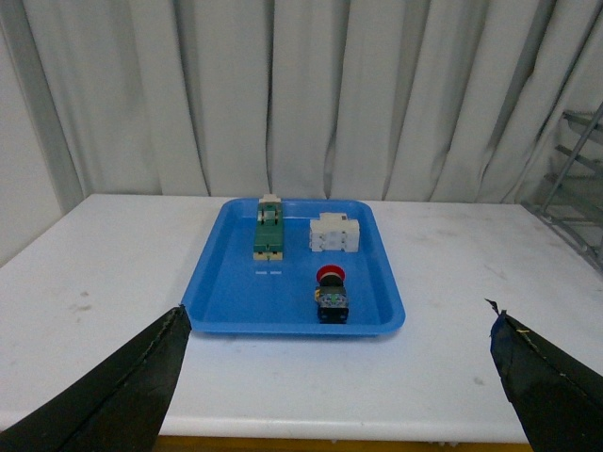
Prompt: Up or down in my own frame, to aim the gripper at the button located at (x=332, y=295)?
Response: down

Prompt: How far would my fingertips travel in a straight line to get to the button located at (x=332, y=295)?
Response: 0.365 m

